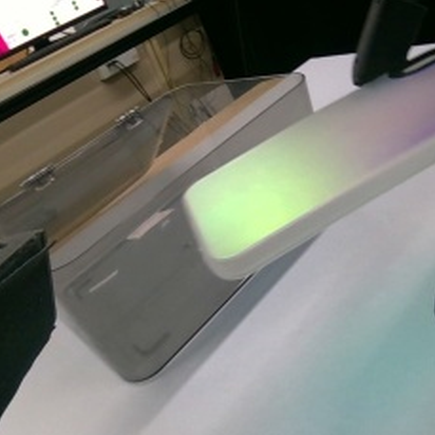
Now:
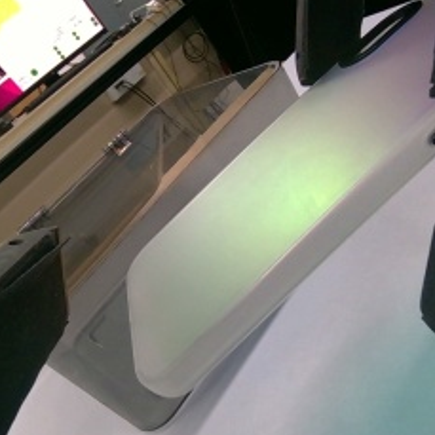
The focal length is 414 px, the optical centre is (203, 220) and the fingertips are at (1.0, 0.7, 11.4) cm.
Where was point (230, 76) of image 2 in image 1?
[235, 80]
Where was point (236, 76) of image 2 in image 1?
[238, 82]
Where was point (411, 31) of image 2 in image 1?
out of view
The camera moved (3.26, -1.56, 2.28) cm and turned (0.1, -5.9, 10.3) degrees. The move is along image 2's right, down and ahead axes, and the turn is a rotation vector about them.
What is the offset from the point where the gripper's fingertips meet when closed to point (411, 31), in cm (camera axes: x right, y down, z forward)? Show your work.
Match in image 1: out of view, so can't triangulate
Depth ≈ 12.6 cm
Right of the camera = (x − centre x) × depth / focal length = (411 − 203) × 12.6 / 414 = 6.3 cm
Down from the camera = (y − centre y) × depth / focal length = (31 − 220) × 12.6 / 414 = -5.8 cm
From the fingertips = (right, down, depth) − fingertips = (6.3, -5.8, 12.6) − (1.0, 0.7, 11.4) = (5.3, -6.5, 1.2) cm
Between the fingers? no
